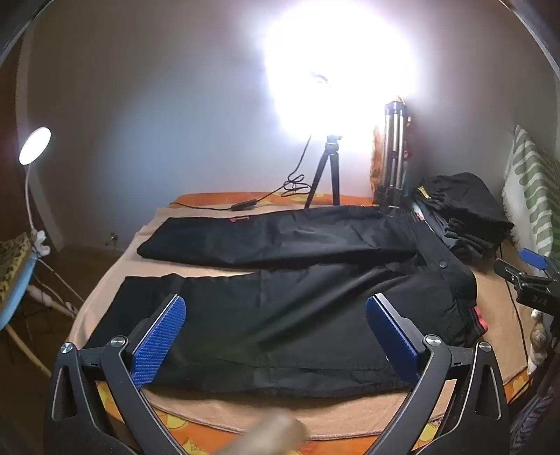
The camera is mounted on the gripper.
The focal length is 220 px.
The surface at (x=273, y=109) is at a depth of fifty centimetres.
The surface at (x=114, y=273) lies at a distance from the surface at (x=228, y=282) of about twenty-five centimetres.
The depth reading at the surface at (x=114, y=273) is thirty-four centimetres.
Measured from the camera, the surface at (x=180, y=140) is fifty-five centimetres away.
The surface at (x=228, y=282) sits thirty-three centimetres from the camera.
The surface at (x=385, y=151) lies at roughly forty-six centimetres from the camera.
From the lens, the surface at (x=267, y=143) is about fifty-five centimetres away.
